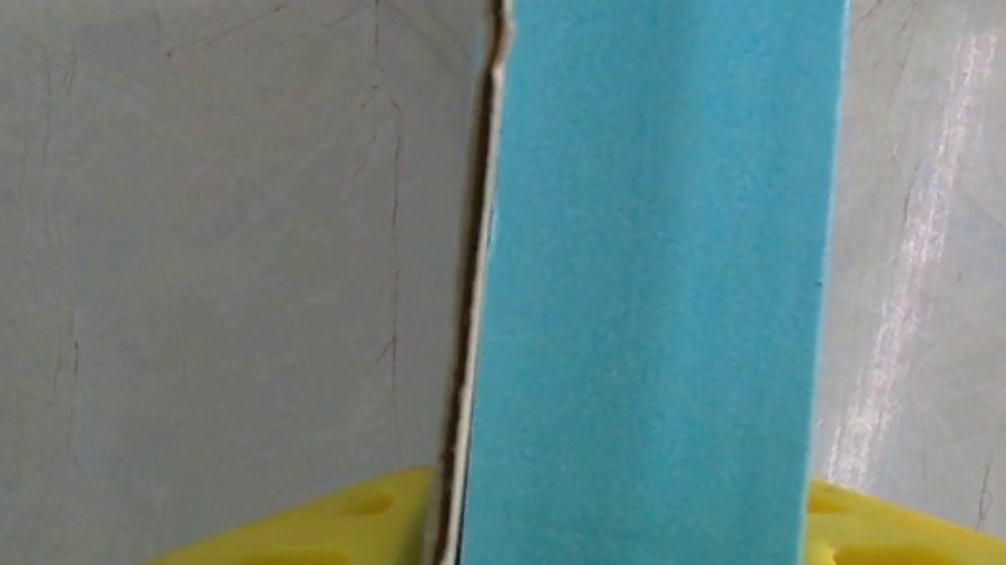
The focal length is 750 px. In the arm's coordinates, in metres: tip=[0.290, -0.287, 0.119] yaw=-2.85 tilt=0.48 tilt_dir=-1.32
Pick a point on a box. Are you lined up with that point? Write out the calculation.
Box: at (651, 241)
Where the gripper would land: (589, 507)
Gap right in the picture ≈ 0.004 m
Gap up in the picture ≈ 0.032 m
Picture right, in the arm's axes = (cos(yaw), sin(yaw)) = (cos(-2.85), sin(-2.85)) = (-0.958, -0.287)
Picture up, in the arm's axes = (-sin(yaw), cos(yaw)) = (0.287, -0.958)
Move = gap right × picture right + gap up × picture up = 0.004 × (-0.958, -0.287) + 0.032 × (0.287, -0.958) = (0.005, -0.032) m
Target = tip + move = (0.290, -0.287) + (0.005, -0.032) = (0.295, -0.319) m
Length of the move = √(0.005² + (-0.032)²) = 0.032 m
Lined up (within 0.02 m)? 0.032 ≥ 0.02, so no
